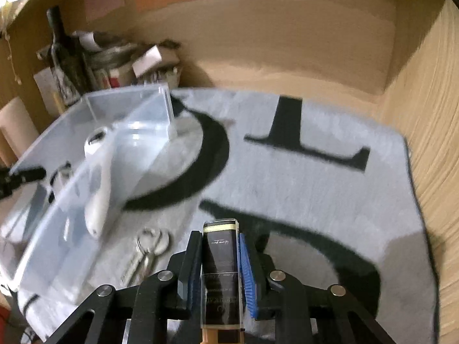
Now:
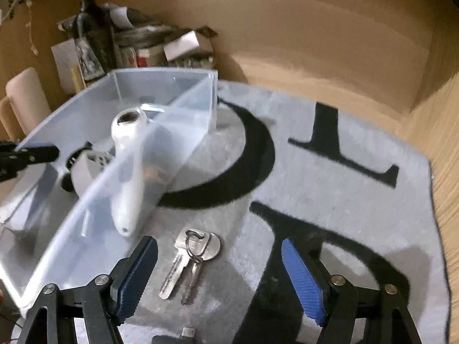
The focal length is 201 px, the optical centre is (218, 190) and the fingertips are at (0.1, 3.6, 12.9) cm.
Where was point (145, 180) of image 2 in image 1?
[111, 188]
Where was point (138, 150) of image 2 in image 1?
[104, 162]
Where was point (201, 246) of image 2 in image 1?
[153, 243]
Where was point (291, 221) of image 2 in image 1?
[238, 213]
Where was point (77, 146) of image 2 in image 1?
[59, 166]
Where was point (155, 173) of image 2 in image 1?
[120, 182]
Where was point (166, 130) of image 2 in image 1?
[130, 143]
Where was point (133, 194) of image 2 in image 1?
[101, 201]
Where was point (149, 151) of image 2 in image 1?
[115, 163]
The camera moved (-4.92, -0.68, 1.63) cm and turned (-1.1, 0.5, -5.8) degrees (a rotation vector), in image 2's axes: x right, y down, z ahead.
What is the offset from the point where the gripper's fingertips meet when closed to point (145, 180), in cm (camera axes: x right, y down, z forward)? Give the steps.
Match in image 1: (111, 188)
Lens distortion: too large to triangulate
Depth ≈ 14.7 cm
Right of the camera ≈ -5.6 cm
Down from the camera ≈ -0.8 cm
From the fingertips = (right, down, depth) - fingertips = (-5.6, -0.8, 14.7) - (0.1, 3.6, 12.9) = (-5.7, -4.4, 1.8) cm
Would the fingertips close on that exact spot? no
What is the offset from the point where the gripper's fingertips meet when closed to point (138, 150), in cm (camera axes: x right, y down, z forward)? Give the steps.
Match in image 1: (104, 162)
Lens distortion: too large to triangulate
Depth ≈ 12.2 cm
Right of the camera ≈ -5.2 cm
Down from the camera ≈ -2.6 cm
From the fingertips = (right, down, depth) - fingertips = (-5.2, -2.6, 12.2) - (0.1, 3.6, 12.9) = (-5.3, -6.2, -0.7) cm
Would the fingertips close on that exact spot? no
